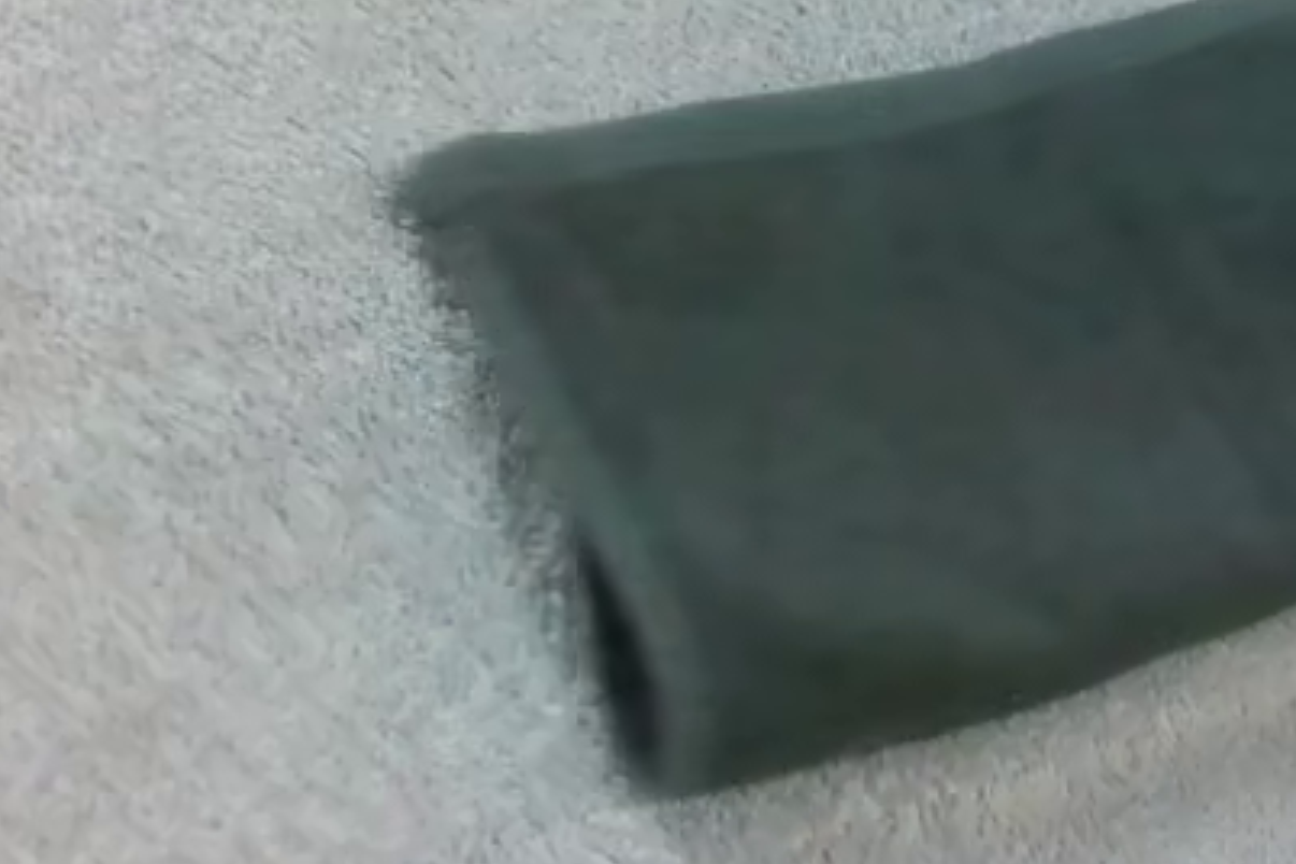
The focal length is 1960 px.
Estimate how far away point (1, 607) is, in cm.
31.1
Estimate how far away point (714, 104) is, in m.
0.398
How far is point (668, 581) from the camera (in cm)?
36.0
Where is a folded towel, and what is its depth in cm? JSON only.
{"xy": [1113, 375], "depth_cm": 42.0}
